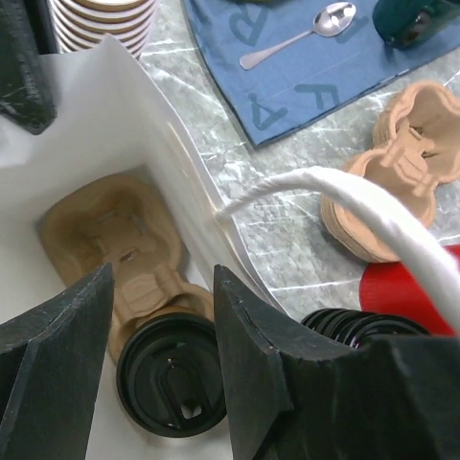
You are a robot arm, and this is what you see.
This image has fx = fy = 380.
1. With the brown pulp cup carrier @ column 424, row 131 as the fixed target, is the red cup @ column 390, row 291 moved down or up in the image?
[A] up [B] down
A
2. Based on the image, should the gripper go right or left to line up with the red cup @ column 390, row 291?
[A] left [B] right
B
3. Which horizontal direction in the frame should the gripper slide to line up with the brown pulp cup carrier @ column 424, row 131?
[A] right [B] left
A
